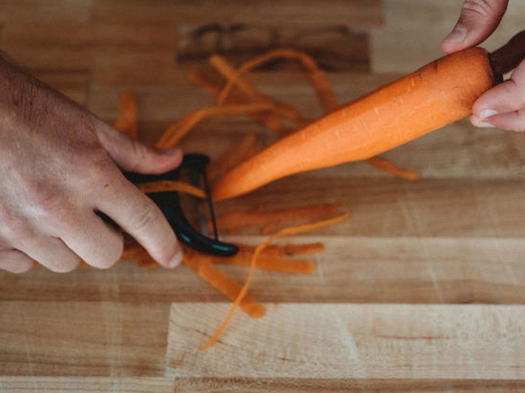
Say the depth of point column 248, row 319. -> ~0.563 m
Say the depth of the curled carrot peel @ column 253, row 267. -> ~0.572 m
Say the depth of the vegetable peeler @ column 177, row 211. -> ~0.559 m
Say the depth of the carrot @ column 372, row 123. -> ~0.535 m
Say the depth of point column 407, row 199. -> ~0.610 m
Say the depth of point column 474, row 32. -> ~0.496 m
